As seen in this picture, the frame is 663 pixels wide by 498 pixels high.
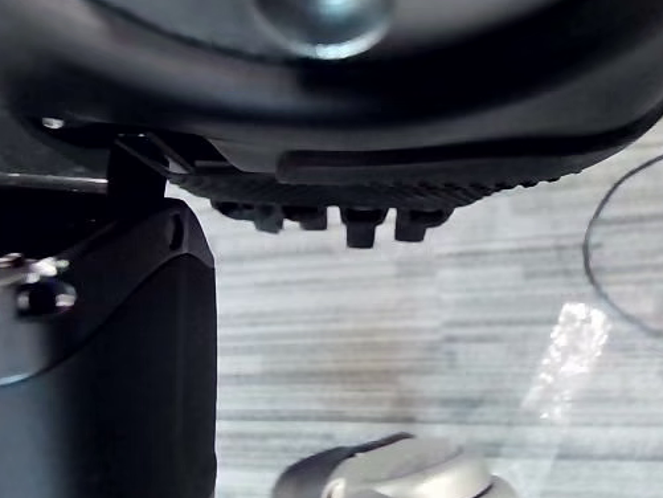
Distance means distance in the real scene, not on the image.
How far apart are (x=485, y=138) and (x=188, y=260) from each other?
2.25 inches

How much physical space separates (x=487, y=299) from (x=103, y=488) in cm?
60.5

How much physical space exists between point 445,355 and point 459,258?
0.473 feet

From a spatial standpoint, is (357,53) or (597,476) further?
(597,476)

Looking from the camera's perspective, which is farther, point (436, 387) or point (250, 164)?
point (436, 387)

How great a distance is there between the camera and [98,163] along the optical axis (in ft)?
0.20

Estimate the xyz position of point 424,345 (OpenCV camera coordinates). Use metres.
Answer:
(0.136, 0.142, 0.603)

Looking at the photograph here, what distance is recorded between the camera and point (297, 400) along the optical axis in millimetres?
621

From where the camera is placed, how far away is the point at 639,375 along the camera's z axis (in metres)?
0.56

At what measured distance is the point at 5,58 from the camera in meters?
0.05

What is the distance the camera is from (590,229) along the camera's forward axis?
59.8 centimetres

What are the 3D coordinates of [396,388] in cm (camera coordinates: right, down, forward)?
(9.5, 20.7, 60.0)

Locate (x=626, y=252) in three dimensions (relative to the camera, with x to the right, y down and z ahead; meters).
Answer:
(0.411, 0.005, 0.587)

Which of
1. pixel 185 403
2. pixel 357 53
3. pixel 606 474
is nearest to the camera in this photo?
pixel 357 53

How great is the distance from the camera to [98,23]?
0.149 feet

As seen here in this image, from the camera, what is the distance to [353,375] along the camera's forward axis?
2.010ft

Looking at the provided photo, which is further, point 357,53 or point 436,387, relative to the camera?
point 436,387

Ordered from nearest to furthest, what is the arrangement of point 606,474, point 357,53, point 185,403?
point 357,53 < point 185,403 < point 606,474

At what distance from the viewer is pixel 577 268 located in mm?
593

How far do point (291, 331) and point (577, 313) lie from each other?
412 millimetres

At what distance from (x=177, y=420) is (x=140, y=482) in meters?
0.01

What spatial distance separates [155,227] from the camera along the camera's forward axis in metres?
0.07

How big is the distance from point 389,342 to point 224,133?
1.916 ft
